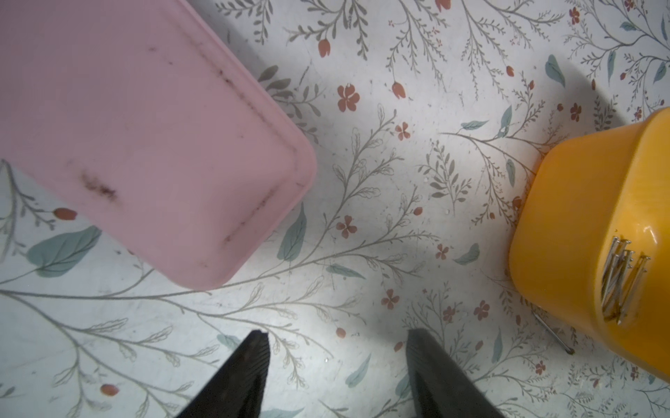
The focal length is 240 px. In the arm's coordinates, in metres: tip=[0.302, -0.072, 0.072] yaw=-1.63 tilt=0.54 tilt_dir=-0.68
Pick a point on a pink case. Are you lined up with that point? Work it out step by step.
Pink case: pixel (140, 124)
Where the gripper would land: (304, 288)
Offset right in the picture ~ -0.072 m
Offset up in the picture ~ 0.084 m
Picture right, in the arm's axes = (cos(yaw), sin(yaw)) = (cos(-1.63), sin(-1.63)) = (-0.059, -0.998)
Picture up, in the arm's axes = (-sin(yaw), cos(yaw)) = (0.998, -0.059)
Move = offset right * picture right + offset up * picture up = -0.072 * (-0.059, -0.998) + 0.084 * (0.998, -0.059) = (0.088, 0.067) m
Goal = tip + move = (0.302, -0.072) + (0.088, 0.067) = (0.390, -0.005) m
Distance to move = sqrt(0.088**2 + 0.067**2) = 0.111 m
Lined up (within 0.02 m)? 0.111 >= 0.02, so no
